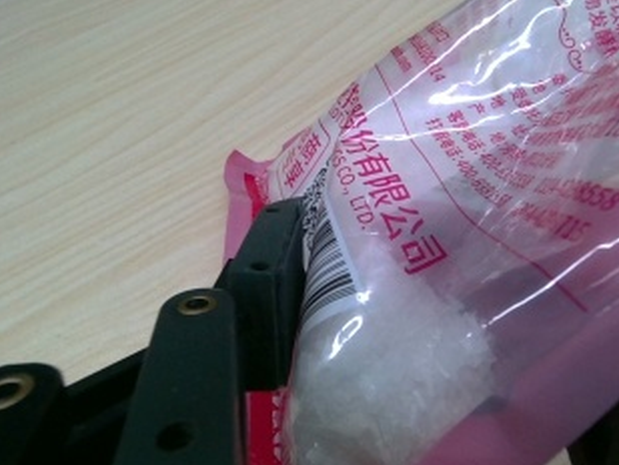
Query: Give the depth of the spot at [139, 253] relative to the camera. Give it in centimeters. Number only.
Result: 18.1
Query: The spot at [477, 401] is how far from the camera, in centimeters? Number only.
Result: 5.8
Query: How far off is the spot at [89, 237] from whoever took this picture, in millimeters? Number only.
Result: 192
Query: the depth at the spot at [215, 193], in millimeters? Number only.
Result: 189
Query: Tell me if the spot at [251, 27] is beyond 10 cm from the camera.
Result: Yes
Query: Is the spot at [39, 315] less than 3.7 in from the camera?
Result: No
